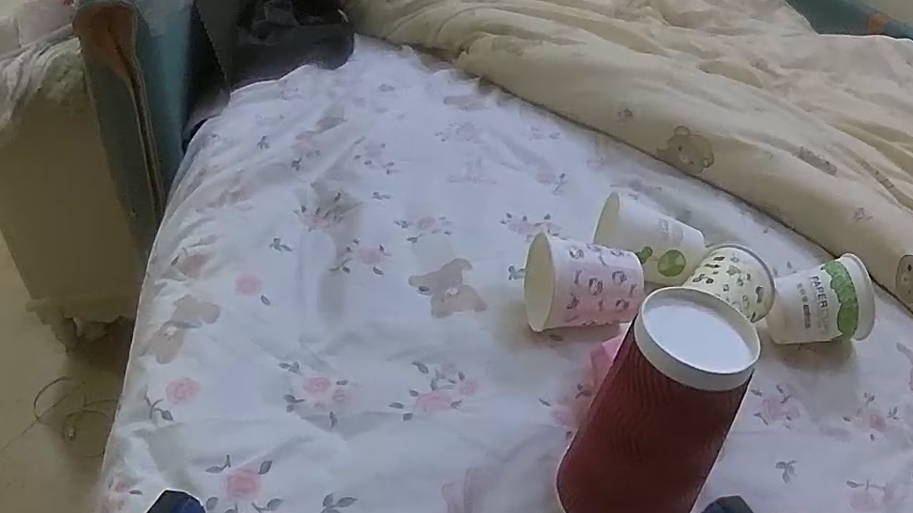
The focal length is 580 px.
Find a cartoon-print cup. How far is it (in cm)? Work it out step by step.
Pixel: (574, 284)
Edge pixels: (581, 243), (586, 324)
Size in pixels = √((586 - 581)² + (324 - 243)²) = 81 px
Actual size ≈ 5.6 cm
Depth = focal length × actual size / size in pixels = 580 × 5.6 / 81 = 40.1 cm
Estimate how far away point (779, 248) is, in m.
0.494
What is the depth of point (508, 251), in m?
0.481
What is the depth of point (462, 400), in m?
0.362
